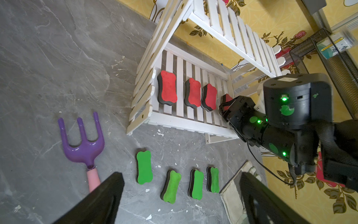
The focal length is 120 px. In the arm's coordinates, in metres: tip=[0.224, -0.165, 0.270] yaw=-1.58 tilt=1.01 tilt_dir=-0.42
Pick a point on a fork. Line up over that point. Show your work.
Fork: at (81, 147)
Going straight down, the gripper lands at: (120, 171)
Offset right in the picture: about -0.085 m
Offset up in the picture: about 0.045 m
Picture right, in the arm's axes = (cos(yaw), sin(yaw)) = (cos(-1.58), sin(-1.58)) = (-0.009, -1.000)
Picture up, in the arm's axes = (-sin(yaw), cos(yaw)) = (1.000, -0.009)
Move = offset right * picture right + offset up * picture up = -0.085 * (-0.009, -1.000) + 0.045 * (1.000, -0.009) = (0.046, 0.085) m
Goal = tip + move = (0.224, -0.165) + (0.046, 0.085) = (0.270, -0.080) m
Length of the move = sqrt(0.046^2 + 0.085^2) = 0.097 m
Lined up before moving (within 0.02 m)? 0.097 >= 0.02, so no
